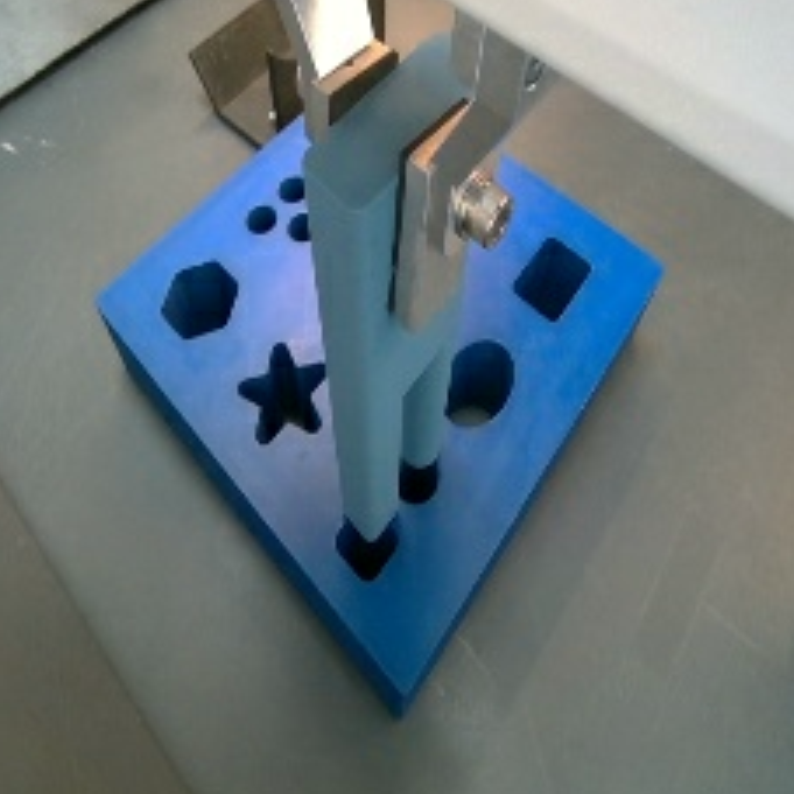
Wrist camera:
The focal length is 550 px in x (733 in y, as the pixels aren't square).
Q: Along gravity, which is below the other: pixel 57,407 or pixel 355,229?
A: Of pixel 57,407 and pixel 355,229, pixel 57,407 is lower.
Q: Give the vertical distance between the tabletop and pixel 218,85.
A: Pixel 218,85 is 1.7 cm above the tabletop.
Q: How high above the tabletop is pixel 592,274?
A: Relative to the tabletop, the height of pixel 592,274 is 4.9 cm.
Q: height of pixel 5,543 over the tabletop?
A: Measured up from the tabletop, pixel 5,543 is at 1.7 cm.
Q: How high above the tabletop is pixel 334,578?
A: Pixel 334,578 is 4.9 cm above the tabletop.
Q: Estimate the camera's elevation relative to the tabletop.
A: The camera is 28.2 cm above the tabletop.
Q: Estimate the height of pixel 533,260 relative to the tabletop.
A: Relative to the tabletop, the height of pixel 533,260 is 4.6 cm.
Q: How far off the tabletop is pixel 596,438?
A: Relative to the tabletop, the height of pixel 596,438 is 0.0 cm.
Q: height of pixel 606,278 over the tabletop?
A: Pixel 606,278 is 4.9 cm above the tabletop.
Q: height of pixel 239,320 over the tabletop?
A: Relative to the tabletop, the height of pixel 239,320 is 4.8 cm.
